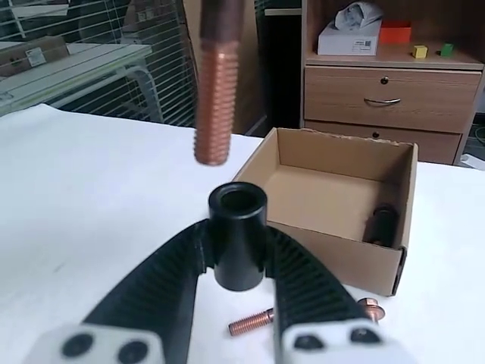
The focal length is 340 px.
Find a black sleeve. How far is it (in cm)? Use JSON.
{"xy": [238, 235], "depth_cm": 11.5}
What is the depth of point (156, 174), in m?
0.43
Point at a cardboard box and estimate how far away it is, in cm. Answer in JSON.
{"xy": [340, 202], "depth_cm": 35.8}
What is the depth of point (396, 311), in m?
0.26
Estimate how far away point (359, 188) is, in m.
0.38
